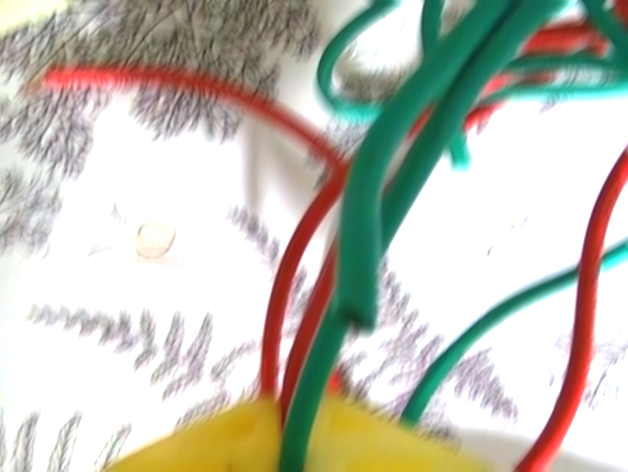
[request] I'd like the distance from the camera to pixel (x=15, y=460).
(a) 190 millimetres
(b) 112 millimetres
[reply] b
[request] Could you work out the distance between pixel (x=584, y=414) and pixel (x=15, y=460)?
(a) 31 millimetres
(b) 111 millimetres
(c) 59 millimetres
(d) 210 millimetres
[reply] b
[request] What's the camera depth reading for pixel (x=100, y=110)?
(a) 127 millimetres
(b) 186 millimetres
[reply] a
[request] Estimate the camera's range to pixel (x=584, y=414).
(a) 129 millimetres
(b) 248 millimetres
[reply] a
